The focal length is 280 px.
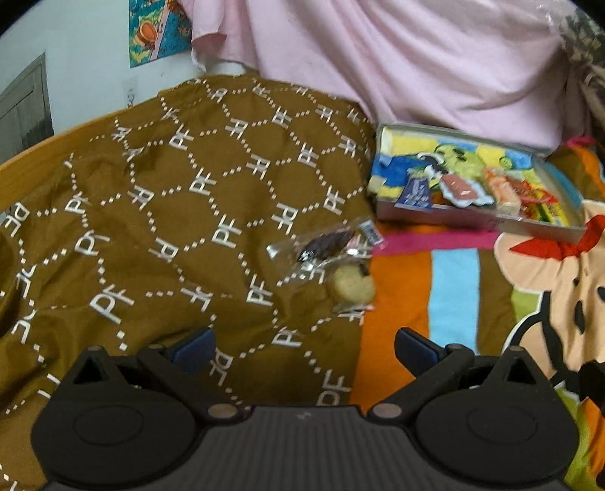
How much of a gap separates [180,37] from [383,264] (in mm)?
700

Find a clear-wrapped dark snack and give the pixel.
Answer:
(324, 243)

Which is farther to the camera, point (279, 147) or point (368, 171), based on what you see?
point (368, 171)

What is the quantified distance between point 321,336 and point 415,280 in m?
0.129

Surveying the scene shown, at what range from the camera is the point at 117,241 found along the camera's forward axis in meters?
0.199

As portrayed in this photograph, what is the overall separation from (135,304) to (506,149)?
2.139ft

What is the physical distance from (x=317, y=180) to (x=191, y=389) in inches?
12.70

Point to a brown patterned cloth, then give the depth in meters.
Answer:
(170, 226), 0.266 meters

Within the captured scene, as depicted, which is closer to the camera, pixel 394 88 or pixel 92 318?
pixel 92 318

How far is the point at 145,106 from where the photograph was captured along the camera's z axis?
31.5 centimetres

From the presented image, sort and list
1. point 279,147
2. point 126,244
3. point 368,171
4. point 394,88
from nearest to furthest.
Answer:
point 126,244, point 279,147, point 368,171, point 394,88

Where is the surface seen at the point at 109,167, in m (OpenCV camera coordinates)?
(-0.215, -0.103, 0.239)

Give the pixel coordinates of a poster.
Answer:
[155, 30]

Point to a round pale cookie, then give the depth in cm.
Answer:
(353,287), 28.2 cm

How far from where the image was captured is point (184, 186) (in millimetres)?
286

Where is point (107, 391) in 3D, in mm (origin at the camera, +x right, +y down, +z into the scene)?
(-53, 35, 56)

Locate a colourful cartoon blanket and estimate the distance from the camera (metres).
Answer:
[453, 302], 0.279 metres

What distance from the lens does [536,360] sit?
8.27 inches

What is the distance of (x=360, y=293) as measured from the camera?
0.278 meters

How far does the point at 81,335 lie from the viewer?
13.4 centimetres

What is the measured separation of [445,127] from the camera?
46.2 cm

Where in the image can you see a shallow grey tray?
(473, 221)

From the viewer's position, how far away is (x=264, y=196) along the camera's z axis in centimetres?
32.3
